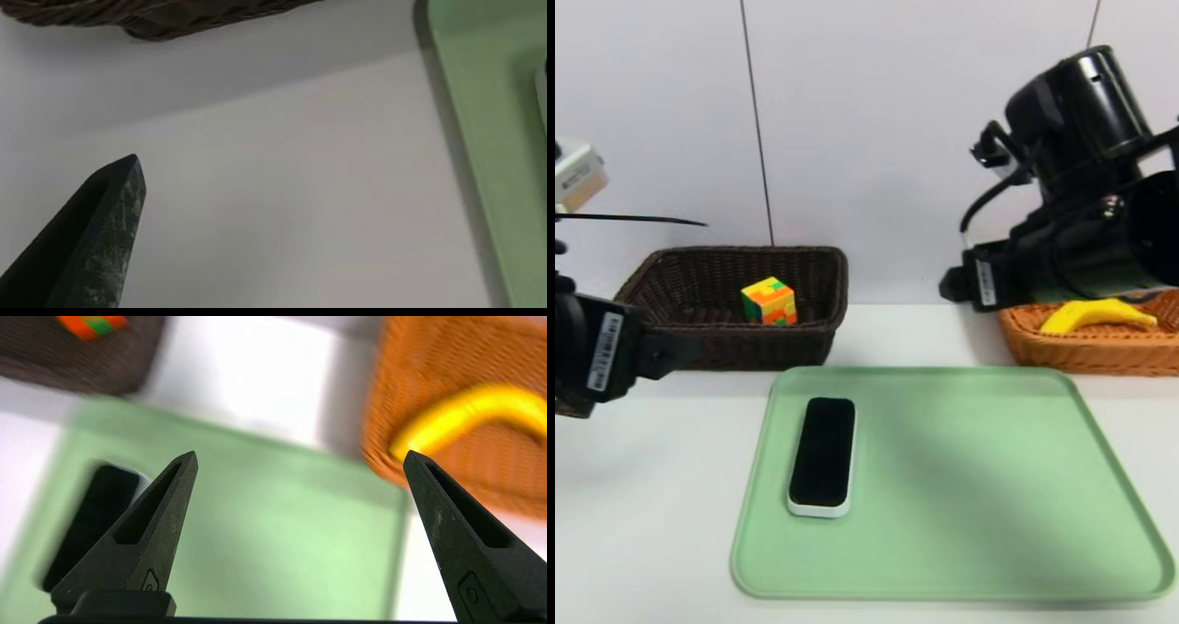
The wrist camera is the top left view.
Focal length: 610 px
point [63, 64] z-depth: 40.1 centimetres
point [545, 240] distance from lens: 30.4 centimetres
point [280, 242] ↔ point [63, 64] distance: 18.3 centimetres
